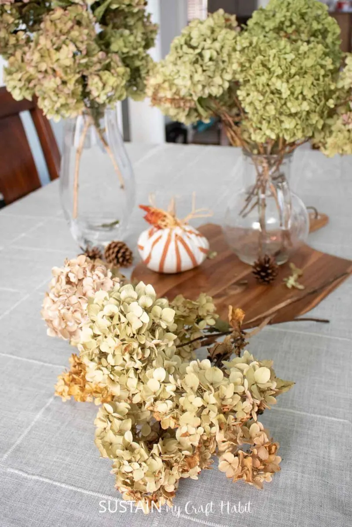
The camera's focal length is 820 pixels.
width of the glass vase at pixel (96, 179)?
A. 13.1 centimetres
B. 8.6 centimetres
A. 13.1 centimetres

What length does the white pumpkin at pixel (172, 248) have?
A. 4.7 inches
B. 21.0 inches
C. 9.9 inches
A. 4.7 inches

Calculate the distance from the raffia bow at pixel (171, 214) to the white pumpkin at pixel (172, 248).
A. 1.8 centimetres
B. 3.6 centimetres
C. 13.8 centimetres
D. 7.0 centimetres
D. 7.0 centimetres

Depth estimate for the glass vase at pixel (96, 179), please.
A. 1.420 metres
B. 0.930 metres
A. 1.420 metres

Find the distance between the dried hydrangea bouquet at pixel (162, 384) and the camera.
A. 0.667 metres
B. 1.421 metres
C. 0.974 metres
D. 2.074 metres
C. 0.974 metres

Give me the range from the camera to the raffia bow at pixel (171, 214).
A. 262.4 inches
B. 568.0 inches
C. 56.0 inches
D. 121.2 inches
C. 56.0 inches

